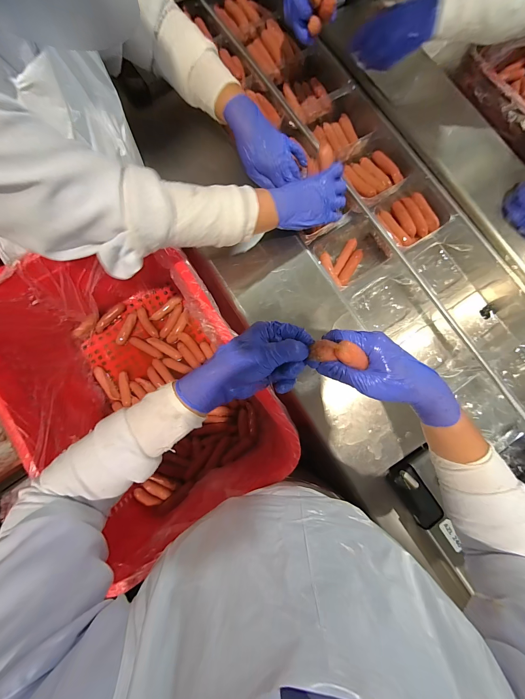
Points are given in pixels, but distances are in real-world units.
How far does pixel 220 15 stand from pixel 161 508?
1.09 metres

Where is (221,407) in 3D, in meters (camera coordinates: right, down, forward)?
(-0.098, 0.140, 0.662)

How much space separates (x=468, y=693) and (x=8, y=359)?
0.67 meters

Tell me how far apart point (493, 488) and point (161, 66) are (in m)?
0.76

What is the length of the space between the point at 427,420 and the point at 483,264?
43.2cm

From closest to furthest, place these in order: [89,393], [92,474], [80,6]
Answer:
1. [92,474]
2. [80,6]
3. [89,393]

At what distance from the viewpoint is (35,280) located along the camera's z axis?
0.48 meters

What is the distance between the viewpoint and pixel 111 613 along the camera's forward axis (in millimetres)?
193

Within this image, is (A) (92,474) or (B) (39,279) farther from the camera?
(B) (39,279)

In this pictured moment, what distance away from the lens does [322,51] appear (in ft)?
1.97

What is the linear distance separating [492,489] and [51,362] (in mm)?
743

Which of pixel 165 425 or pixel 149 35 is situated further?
pixel 149 35

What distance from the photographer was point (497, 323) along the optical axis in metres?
0.57

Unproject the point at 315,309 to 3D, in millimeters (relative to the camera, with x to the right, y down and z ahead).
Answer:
(92, -71, 482)

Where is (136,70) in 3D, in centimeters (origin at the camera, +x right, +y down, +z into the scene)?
(-23.2, -51.7, 51.1)

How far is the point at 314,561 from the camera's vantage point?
8.28 inches

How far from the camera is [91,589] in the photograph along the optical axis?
20.7 cm

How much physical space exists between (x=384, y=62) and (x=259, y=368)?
2.131 ft

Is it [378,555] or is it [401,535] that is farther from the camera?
[401,535]

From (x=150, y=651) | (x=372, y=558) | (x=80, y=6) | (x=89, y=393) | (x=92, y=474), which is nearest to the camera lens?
(x=150, y=651)

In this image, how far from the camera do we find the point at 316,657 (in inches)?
5.35

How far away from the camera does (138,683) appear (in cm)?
15.3

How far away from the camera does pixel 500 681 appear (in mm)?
172
